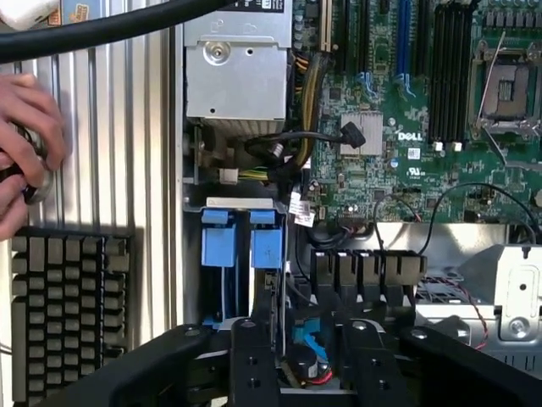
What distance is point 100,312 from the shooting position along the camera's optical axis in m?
0.36

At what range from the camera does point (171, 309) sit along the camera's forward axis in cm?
38.6

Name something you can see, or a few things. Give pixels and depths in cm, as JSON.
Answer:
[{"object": "keyboard", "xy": [68, 313], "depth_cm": 35.8}]

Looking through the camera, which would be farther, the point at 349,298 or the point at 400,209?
the point at 400,209

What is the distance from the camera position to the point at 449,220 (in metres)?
0.37

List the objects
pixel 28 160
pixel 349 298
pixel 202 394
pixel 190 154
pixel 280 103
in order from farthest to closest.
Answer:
pixel 28 160
pixel 349 298
pixel 190 154
pixel 280 103
pixel 202 394

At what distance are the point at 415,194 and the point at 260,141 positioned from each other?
193 mm

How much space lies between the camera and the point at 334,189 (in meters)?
0.36

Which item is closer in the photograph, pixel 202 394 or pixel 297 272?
pixel 202 394

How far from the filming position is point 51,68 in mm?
365

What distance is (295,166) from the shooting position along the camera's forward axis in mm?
290

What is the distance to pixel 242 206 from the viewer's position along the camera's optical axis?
0.22 metres

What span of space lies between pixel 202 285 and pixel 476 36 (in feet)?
1.23

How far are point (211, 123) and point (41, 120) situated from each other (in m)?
0.22

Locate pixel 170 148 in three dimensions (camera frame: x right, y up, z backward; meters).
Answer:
(-0.112, 0.065, -0.372)

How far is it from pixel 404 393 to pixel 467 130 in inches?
14.21

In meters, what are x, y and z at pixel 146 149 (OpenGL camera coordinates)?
(-0.140, 0.065, -0.375)

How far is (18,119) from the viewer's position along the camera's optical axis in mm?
328
